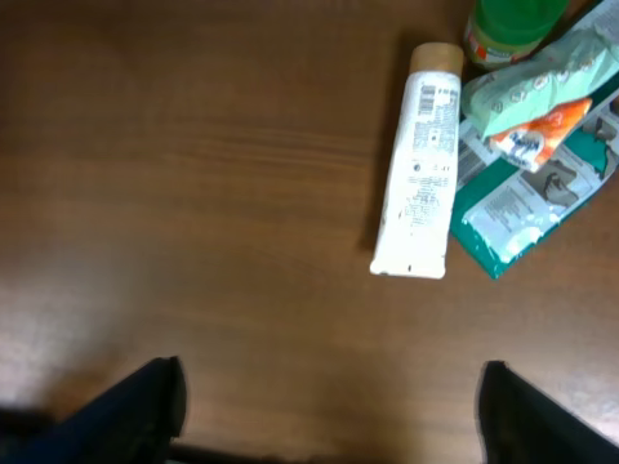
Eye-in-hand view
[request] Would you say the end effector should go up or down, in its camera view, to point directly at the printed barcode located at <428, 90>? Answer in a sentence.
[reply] To line up on the printed barcode located at <428, 90>, the camera view shows the gripper should go up.
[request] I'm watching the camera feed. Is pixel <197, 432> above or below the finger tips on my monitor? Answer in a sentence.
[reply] In the image, pixel <197, 432> is below the finger tips.
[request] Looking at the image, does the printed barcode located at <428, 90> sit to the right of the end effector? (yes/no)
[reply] Yes.
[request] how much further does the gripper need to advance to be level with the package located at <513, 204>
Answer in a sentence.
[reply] The package located at <513, 204> lies ahead of the gripper tips, along the gripper axis, by 0.291 meters.
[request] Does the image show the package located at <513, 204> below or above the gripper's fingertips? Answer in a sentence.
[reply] In the image, the package located at <513, 204> is above the gripper's fingertips.
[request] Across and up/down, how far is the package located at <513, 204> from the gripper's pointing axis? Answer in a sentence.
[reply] In the end effector's frame, pointing the fingers straight at the package located at <513, 204> calls for a shift of 0.177 meters right and 0.067 meters down.
